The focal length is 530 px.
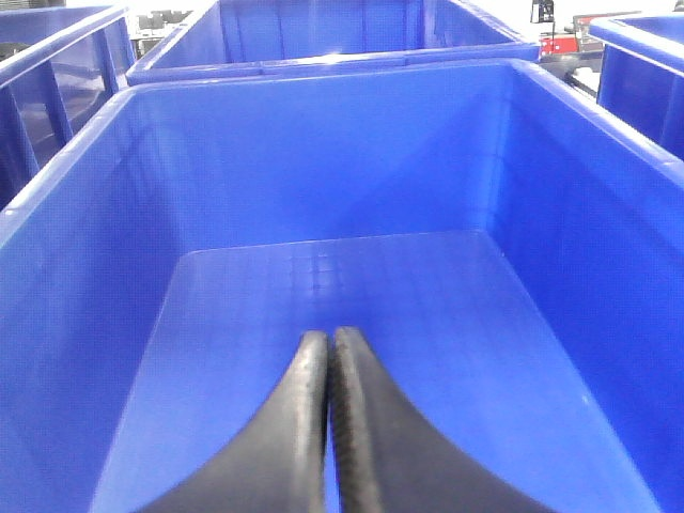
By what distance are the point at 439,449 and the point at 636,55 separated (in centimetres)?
48.8

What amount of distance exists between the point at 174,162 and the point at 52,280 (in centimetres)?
19.4

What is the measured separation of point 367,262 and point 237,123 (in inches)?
6.48

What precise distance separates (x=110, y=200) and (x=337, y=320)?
0.607ft

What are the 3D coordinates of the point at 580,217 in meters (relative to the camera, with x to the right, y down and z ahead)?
(0.156, -0.009, 0.329)

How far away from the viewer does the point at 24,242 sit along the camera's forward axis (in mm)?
256

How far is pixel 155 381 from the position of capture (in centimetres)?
36.3

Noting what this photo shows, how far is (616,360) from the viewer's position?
30.3 cm

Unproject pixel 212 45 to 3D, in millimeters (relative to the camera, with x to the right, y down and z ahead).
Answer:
(-167, -265, 751)

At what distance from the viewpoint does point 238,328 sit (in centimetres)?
40.6

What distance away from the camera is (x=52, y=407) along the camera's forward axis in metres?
0.27

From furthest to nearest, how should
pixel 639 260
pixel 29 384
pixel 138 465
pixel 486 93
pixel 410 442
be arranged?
pixel 486 93 > pixel 138 465 > pixel 639 260 > pixel 29 384 > pixel 410 442

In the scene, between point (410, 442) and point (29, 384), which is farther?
point (29, 384)

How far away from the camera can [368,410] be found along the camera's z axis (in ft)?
0.27

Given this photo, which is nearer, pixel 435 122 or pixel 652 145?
pixel 652 145

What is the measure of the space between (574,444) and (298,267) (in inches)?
9.94

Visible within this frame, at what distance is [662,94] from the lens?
443mm

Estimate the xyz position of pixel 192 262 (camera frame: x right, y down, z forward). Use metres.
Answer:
(-0.126, 0.028, 0.483)

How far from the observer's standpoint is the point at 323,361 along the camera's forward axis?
0.326 feet

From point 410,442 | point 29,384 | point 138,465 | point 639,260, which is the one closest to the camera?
point 410,442

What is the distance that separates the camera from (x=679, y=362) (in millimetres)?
249

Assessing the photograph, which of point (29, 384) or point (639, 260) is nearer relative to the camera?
point (29, 384)

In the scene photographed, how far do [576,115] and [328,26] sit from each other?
2.059 ft
